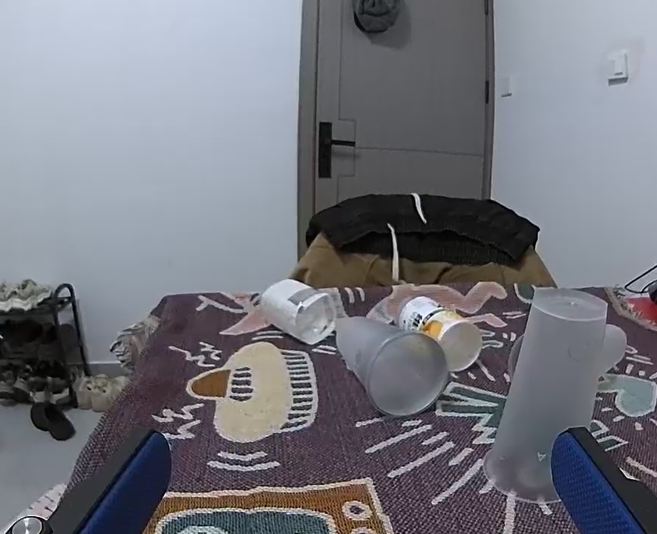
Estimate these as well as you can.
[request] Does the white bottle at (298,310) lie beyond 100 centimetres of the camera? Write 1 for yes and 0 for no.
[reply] 0
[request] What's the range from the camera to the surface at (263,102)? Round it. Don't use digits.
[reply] one hundred eighty-one centimetres
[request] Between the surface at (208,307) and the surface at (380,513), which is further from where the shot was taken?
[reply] the surface at (208,307)
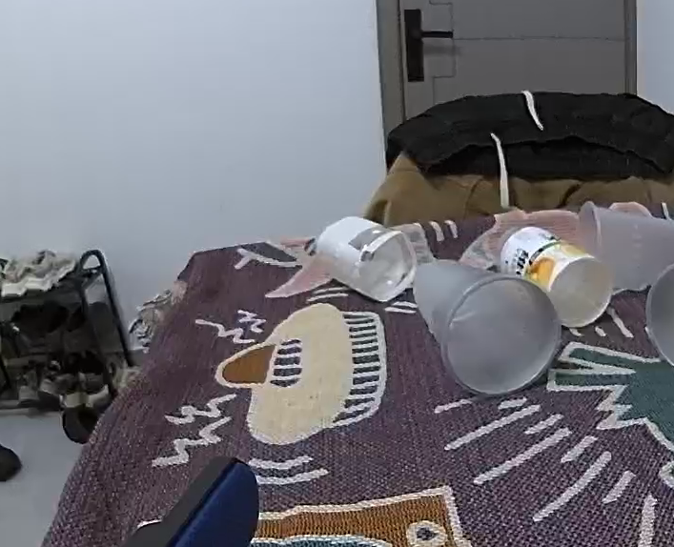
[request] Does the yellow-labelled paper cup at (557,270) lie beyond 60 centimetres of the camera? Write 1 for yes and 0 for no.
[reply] 0
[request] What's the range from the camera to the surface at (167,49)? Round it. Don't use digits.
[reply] one hundred seventy-seven centimetres
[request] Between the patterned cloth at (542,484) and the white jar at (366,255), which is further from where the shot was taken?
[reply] the white jar
